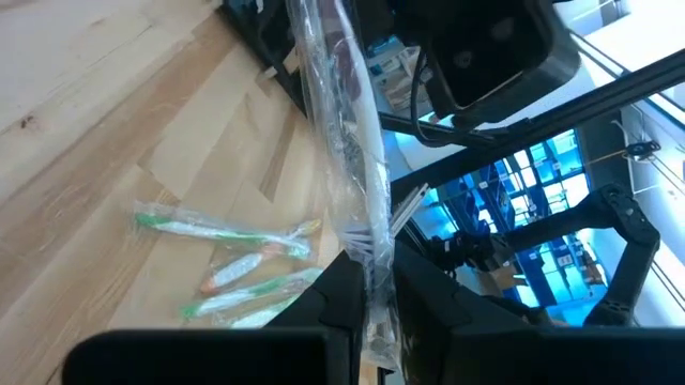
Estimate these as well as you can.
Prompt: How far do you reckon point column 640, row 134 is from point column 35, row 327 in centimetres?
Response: 620

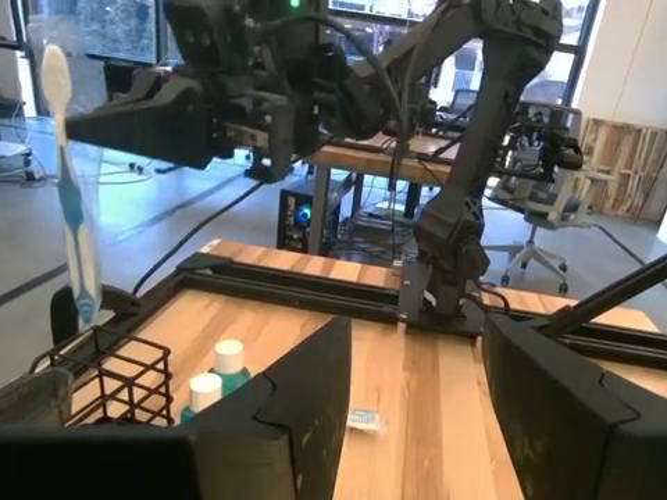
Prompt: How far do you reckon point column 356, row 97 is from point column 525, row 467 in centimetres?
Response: 36

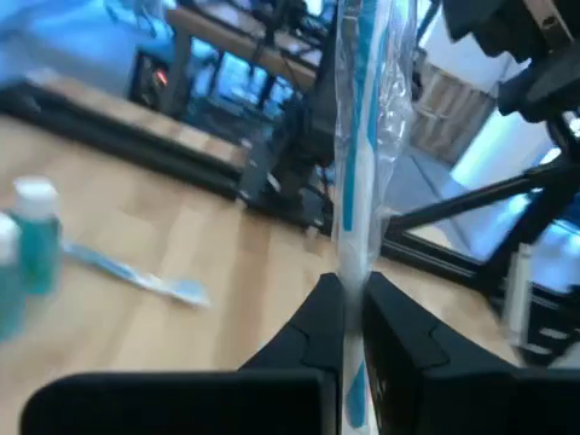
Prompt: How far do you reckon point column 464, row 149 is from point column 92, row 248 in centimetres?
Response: 544

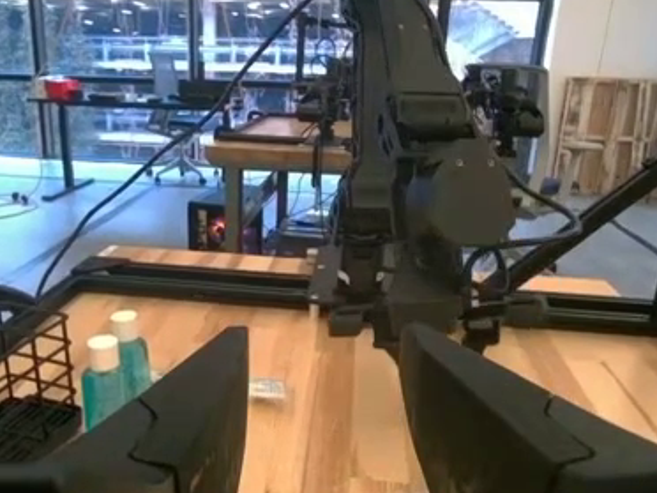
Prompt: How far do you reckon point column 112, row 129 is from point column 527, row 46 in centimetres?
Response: 350

